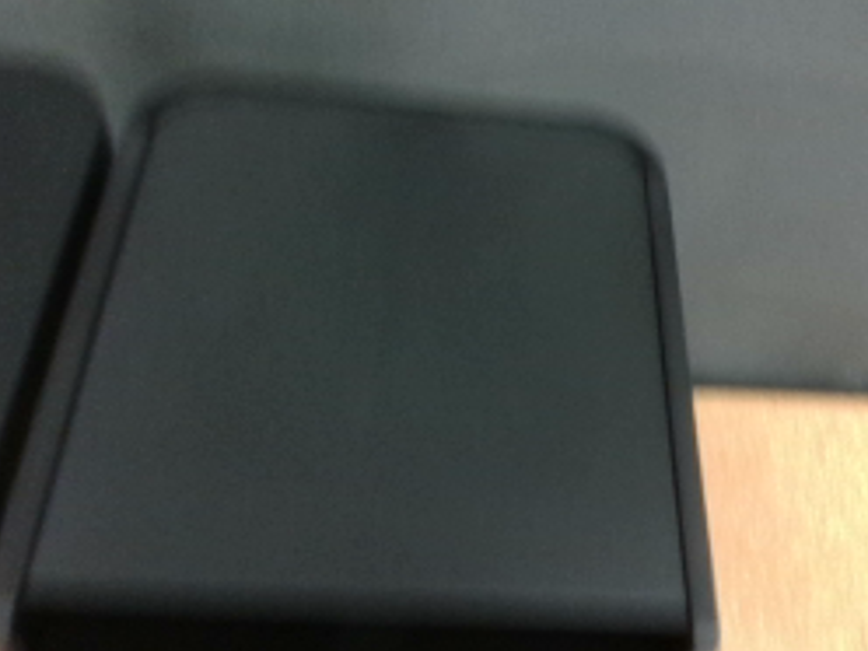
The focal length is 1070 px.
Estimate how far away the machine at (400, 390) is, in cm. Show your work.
Real span ≈ 11.3 cm
Endpoints: (82, 390), (687, 390)
Apparent span = 687 - 82 = 605 px
Depth = focal length × real span / apparent span = 1070 × 11.3 / 605 = 20.0 cm
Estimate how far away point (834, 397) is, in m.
0.59
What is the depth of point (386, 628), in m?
0.18
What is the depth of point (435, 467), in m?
0.19
